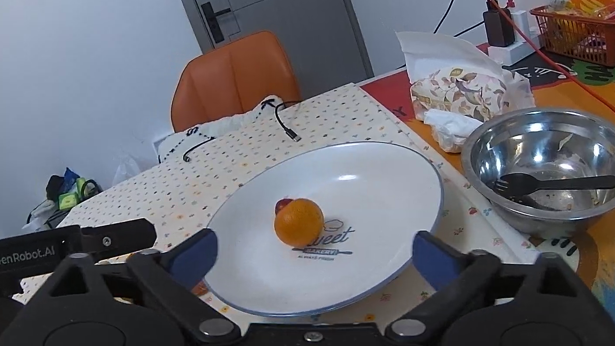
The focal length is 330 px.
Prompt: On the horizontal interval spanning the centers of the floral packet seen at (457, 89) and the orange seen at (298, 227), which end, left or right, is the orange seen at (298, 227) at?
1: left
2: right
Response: 1

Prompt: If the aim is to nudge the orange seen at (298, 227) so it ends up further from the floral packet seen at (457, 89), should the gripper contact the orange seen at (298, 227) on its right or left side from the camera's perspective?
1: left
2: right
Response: 2

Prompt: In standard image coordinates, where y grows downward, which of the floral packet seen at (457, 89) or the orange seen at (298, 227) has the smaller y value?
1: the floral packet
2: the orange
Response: 1

